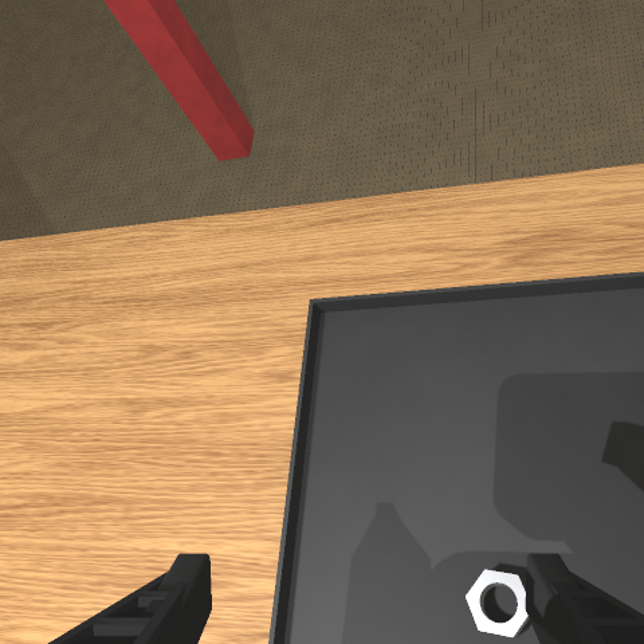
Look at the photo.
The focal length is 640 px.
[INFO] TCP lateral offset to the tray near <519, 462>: right: 7.7 centimeters
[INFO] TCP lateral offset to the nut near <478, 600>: right: 5.0 centimeters
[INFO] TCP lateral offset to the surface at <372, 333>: right: 0.3 centimeters
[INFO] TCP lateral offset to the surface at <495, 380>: right: 6.9 centimeters
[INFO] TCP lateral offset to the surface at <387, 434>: right: 1.1 centimeters
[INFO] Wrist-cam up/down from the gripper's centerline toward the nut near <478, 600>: down
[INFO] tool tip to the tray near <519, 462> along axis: 18.8 centimeters
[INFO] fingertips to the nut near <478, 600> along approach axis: 14.5 centimeters
